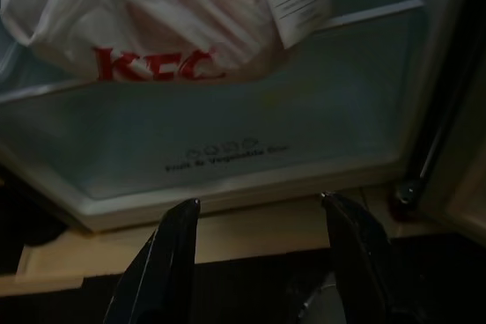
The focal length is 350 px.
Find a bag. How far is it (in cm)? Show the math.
Position in the image: (151, 18)
Edges: (1, 5), (267, 5)
Apparent span = 267 - 1 = 266 px
True span ~ 17.5 cm
Depth = focal length * true span / apparent span = 350 * 17.5 / 266 = 23.0 cm
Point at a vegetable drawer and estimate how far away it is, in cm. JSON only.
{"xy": [256, 142], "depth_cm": 45.7}
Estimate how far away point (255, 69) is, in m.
0.265
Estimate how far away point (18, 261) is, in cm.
61.7
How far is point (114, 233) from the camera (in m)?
0.605
